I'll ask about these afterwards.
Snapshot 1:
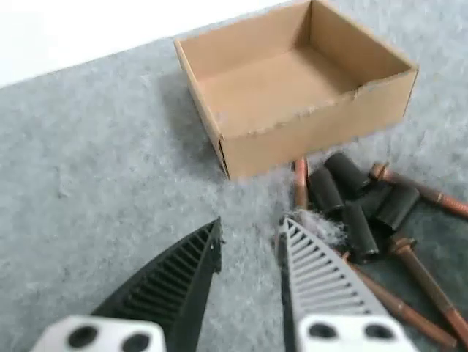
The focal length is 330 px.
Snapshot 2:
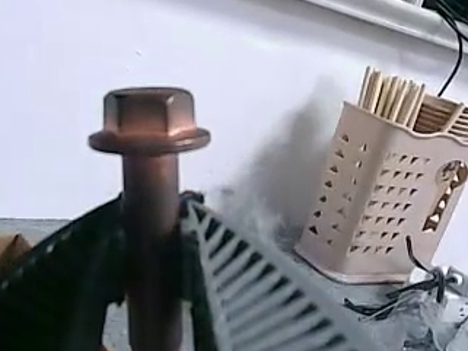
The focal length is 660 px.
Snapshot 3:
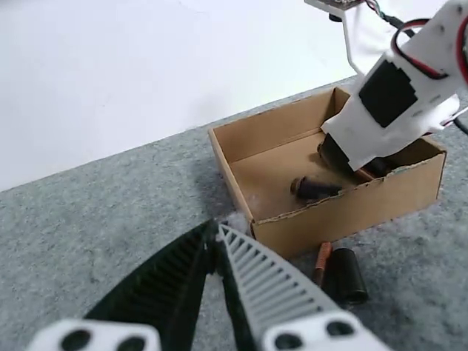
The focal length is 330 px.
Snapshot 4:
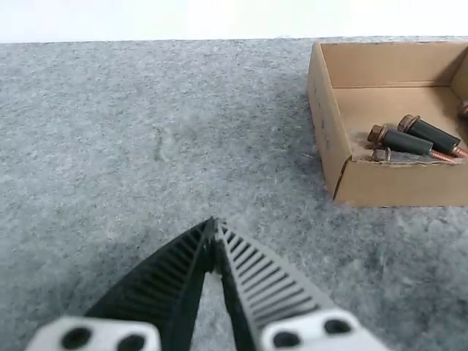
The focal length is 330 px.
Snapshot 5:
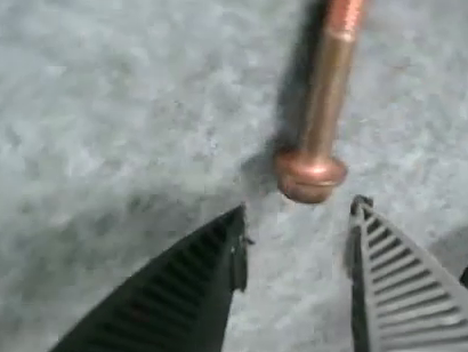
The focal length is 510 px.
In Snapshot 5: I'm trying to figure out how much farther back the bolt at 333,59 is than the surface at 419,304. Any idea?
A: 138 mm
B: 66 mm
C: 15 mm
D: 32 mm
D
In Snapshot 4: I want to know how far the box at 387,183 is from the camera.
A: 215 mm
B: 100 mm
A
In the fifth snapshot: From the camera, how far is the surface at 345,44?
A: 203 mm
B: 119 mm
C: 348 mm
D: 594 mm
B
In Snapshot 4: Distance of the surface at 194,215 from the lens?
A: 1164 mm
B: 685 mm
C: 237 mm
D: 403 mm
C
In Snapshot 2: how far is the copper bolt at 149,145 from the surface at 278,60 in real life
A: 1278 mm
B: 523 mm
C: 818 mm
B
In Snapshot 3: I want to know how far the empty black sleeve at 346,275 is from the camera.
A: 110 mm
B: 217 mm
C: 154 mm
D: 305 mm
B
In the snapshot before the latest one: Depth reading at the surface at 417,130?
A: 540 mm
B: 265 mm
B
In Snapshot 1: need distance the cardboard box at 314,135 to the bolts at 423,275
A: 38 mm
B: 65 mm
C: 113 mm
C
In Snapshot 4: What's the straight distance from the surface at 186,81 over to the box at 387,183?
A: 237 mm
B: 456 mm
A
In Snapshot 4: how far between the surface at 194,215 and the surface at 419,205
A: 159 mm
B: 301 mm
A
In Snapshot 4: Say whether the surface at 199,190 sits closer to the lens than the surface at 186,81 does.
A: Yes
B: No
A
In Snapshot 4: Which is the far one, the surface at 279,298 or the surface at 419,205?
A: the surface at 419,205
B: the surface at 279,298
A
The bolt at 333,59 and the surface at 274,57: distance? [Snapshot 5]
15 mm
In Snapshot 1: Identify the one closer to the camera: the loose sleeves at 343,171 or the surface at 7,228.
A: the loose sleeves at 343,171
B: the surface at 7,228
A
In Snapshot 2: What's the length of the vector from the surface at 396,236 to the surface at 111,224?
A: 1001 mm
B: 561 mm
B
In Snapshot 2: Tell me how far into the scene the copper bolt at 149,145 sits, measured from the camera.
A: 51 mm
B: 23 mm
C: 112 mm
C
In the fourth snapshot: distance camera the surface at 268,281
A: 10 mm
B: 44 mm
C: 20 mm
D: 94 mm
D
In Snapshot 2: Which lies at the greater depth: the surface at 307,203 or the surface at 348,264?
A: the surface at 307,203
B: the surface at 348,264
A
